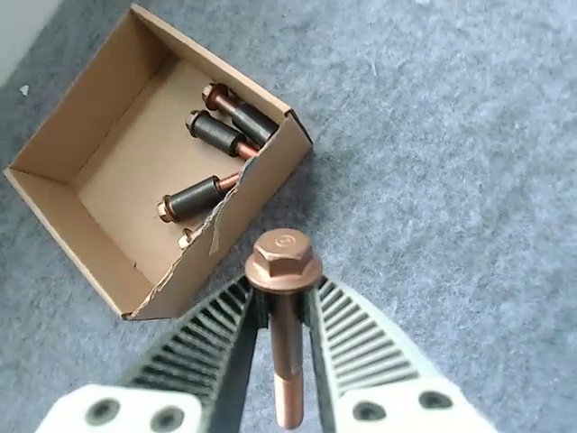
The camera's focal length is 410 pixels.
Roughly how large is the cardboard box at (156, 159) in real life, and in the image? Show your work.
Real span ≈ 14.9 cm
Edges: (76, 264), (229, 66)
Span in pixels = sqrt((229 - 76)^2 + (264 - 66)^2) = 250 px
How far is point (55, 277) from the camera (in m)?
0.315
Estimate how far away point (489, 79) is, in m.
0.242
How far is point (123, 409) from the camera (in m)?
0.073
